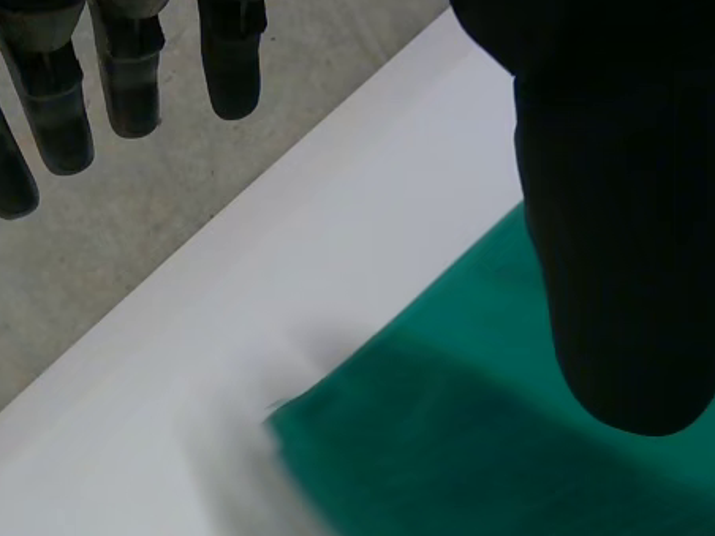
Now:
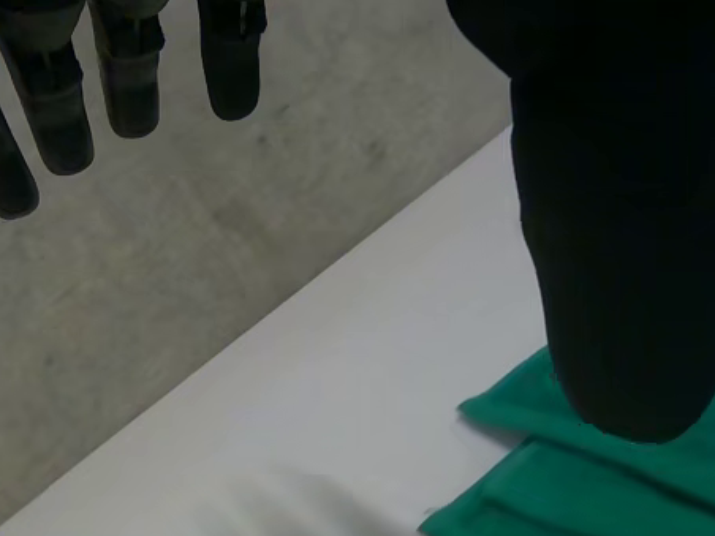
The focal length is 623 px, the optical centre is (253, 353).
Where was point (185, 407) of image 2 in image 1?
[306, 160]
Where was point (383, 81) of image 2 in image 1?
out of view
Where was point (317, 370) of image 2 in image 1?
[459, 95]
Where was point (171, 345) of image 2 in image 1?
[284, 101]
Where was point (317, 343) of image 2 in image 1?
[454, 72]
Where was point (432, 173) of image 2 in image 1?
out of view
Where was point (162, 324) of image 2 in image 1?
[273, 77]
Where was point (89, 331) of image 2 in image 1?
[197, 86]
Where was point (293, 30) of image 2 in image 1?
out of view
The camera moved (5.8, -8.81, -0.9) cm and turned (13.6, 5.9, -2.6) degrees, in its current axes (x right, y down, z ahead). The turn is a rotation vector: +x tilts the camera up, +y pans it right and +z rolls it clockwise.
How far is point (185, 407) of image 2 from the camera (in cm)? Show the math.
In image 1: (306, 160)
Lens distortion: small
Corrected for the turn = (306, 160) rotated by (-13.6, -5.9, 2.6) degrees = (246, 315)
Shift in y = 315 - 407 = -92 px
Pixels from centre = 315 - 353 = -38 px
Depth = (focal length * move down - pixels from centre * move ahead) / shift = (623 * (-8.81) - (-38) * (-0.9)) / (-92) = (-5488.63 - 34.2) / (-92) = -5522.83 / (-92) = 60.0 cm
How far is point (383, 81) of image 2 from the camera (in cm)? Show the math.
In image 1: out of view, so can't triangulate
Estimated depth ≈ 69.2 cm
